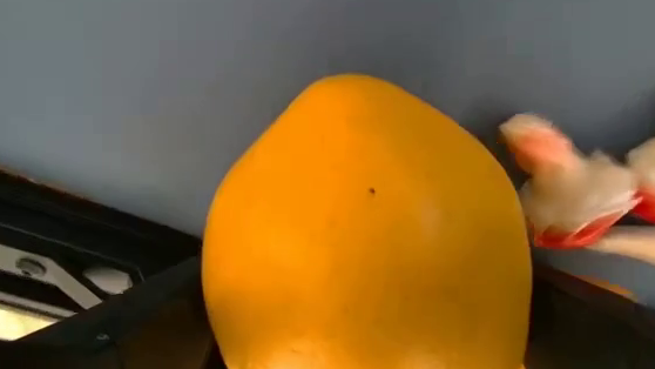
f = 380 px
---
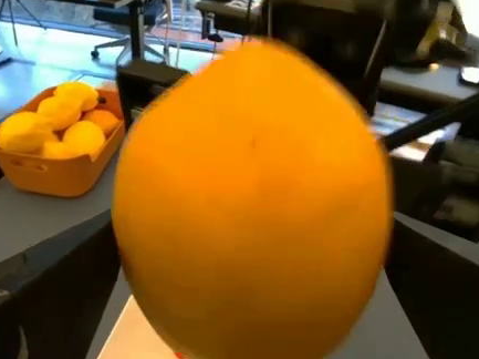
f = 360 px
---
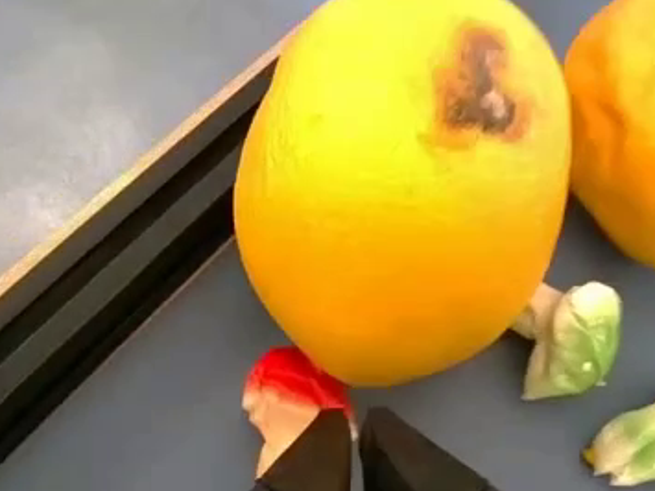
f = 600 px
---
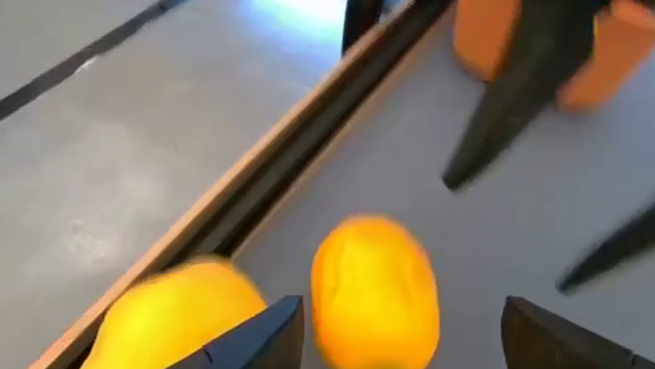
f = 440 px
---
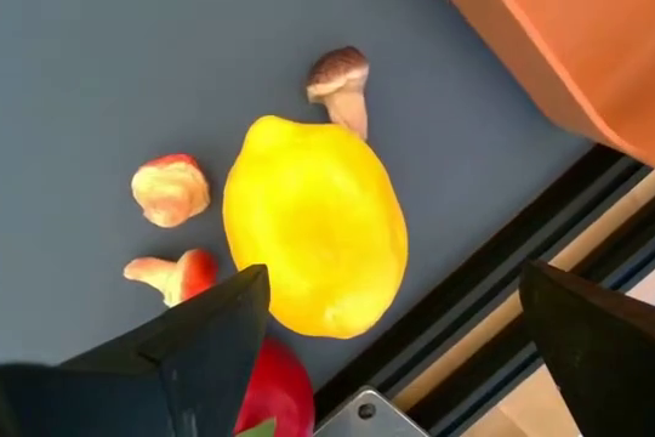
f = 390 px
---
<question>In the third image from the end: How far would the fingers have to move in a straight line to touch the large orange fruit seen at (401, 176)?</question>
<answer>46 millimetres.</answer>
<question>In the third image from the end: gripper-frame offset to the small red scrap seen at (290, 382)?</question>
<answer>Left by 13 millimetres, up by 1 millimetre, forward by 21 millimetres.</answer>
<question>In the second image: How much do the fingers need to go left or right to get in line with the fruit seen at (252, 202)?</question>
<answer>Left by 4 millimetres.</answer>
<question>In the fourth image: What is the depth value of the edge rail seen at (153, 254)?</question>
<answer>203 millimetres.</answer>
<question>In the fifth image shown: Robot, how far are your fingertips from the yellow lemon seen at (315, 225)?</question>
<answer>34 millimetres.</answer>
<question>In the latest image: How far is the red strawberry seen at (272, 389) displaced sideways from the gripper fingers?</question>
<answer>Left by 41 millimetres.</answer>
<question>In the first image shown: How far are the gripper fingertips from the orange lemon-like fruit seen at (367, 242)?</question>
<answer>46 millimetres.</answer>
